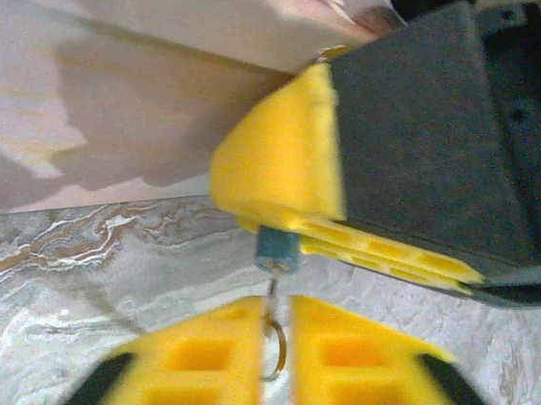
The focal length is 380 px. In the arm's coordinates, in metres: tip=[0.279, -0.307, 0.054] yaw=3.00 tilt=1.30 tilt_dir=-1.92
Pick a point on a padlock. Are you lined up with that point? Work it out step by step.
Padlock: at (275, 250)
Going straight down, the gripper lands at: (276, 316)
Error right in the picture ≈ -0.008 m
Error up in the picture ≈ 0.010 m
Picture right, in the arm's axes = (cos(yaw), sin(yaw)) = (cos(3.00), sin(3.00)) = (-0.990, 0.141)
Picture up, in the arm's axes = (-sin(yaw), cos(yaw)) = (-0.141, -0.990)
Move = error right * picture right + error up * picture up = -0.008 * (-0.990, 0.141) + 0.010 * (-0.141, -0.990) = (0.007, -0.011) m
New position = tip + move = (0.279, -0.307) + (0.007, -0.011) = (0.286, -0.318) m
Distance to move = sqrt(0.007^2 + (-0.011)^2) = 0.013 m
Lined up (within 0.02 m)? 0.013 < 0.02, so yes
